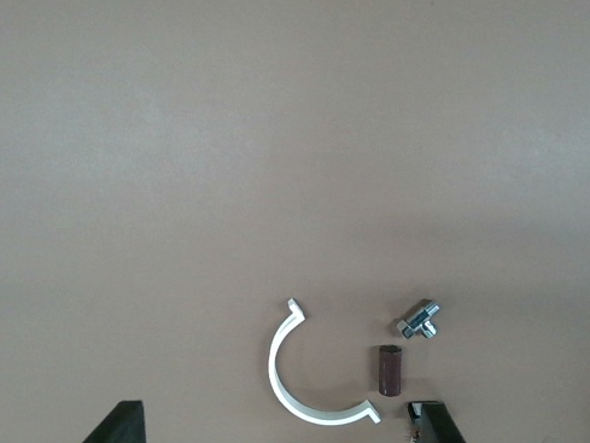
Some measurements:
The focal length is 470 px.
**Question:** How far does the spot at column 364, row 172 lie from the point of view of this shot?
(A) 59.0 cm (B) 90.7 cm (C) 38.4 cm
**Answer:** (A) 59.0 cm

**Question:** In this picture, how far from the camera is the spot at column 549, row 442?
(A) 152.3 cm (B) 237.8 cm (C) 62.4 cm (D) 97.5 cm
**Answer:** (C) 62.4 cm

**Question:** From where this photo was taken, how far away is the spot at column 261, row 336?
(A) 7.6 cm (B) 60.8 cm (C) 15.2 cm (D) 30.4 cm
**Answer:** (B) 60.8 cm

